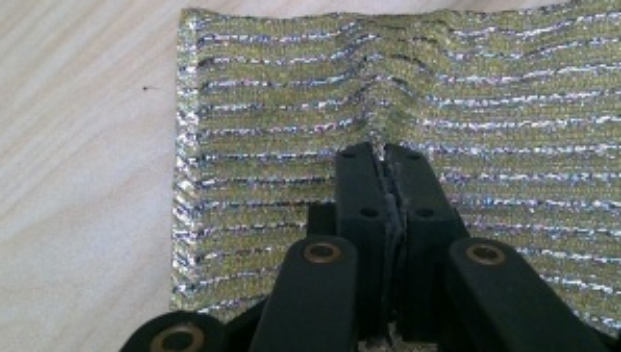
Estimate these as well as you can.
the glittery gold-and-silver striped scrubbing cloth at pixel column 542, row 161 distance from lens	102 millimeters
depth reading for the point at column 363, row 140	113 millimeters
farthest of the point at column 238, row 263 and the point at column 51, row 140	the point at column 51, row 140
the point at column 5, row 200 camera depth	138 millimeters
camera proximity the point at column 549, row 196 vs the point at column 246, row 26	the point at column 549, row 196
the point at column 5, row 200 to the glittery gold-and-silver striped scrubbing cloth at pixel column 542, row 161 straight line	148 millimeters
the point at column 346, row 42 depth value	117 millimeters
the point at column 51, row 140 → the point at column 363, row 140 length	95 millimeters
